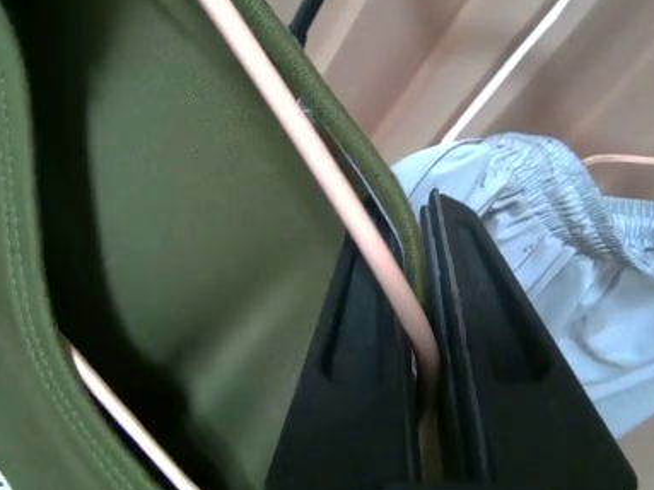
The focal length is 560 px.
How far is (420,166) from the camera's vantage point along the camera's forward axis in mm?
357

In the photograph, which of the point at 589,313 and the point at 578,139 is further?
the point at 578,139

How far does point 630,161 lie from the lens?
0.530 metres

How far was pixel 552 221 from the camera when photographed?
0.361 m

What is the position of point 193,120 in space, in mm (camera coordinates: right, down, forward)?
(-35, -34, 151)

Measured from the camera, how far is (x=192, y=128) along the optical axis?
15.3 cm

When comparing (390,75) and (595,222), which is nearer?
(595,222)

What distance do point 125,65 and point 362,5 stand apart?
571mm

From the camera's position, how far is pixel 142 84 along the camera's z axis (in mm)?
158

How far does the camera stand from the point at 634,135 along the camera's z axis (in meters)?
0.532

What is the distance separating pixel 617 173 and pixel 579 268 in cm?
23.0

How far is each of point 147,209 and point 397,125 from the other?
59.2cm

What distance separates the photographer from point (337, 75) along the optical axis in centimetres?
75.0

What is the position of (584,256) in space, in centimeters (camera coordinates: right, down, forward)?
(18.4, 0.8, 38.0)

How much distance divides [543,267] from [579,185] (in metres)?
0.067

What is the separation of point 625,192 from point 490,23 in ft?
0.761

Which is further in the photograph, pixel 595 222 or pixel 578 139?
pixel 578 139

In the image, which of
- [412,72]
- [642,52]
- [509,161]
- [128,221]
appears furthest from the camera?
[412,72]

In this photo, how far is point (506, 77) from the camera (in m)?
0.599

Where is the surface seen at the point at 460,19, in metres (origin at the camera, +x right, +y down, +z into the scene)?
(0.148, -0.249, 0.596)

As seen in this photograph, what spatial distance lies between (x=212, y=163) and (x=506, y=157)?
0.245 metres

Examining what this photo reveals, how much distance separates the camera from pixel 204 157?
0.154 meters

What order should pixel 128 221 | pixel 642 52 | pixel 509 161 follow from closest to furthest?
pixel 128 221, pixel 509 161, pixel 642 52
